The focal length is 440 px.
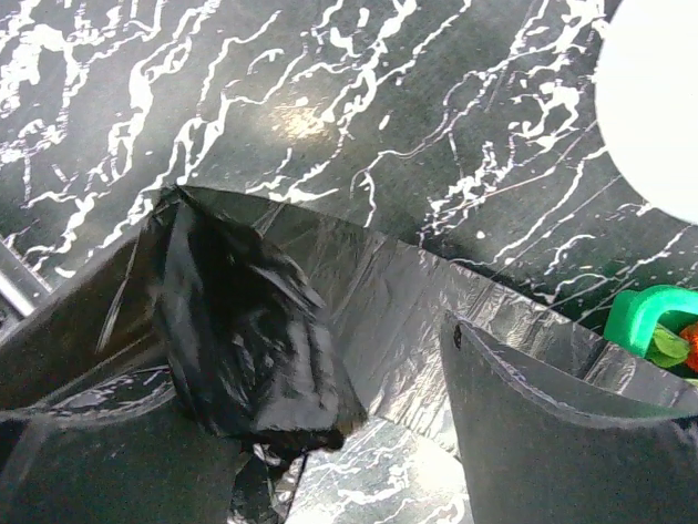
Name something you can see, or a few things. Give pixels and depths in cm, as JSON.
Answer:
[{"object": "green basket", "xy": [645, 318], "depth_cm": 23.5}]

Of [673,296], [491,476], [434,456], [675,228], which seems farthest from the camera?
[434,456]

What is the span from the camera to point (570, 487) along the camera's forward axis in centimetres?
6.3

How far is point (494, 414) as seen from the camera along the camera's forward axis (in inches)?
3.60

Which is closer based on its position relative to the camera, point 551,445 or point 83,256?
point 551,445

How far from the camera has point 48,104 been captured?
33.3 centimetres

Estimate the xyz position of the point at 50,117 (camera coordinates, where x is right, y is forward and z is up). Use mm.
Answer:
(-230, 334, 111)

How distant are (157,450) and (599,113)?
30.8 centimetres

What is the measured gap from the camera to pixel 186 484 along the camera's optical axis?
0.276ft

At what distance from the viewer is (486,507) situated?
9.7 centimetres

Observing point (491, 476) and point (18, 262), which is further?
point (18, 262)

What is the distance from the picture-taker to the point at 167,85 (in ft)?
1.038

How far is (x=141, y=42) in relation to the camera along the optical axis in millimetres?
314

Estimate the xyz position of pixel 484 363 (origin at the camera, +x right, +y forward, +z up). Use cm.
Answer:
(3.1, 9.8, -2.3)

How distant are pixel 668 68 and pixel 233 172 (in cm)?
29.5

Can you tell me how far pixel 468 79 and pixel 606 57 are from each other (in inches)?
3.36

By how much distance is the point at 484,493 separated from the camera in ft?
0.324
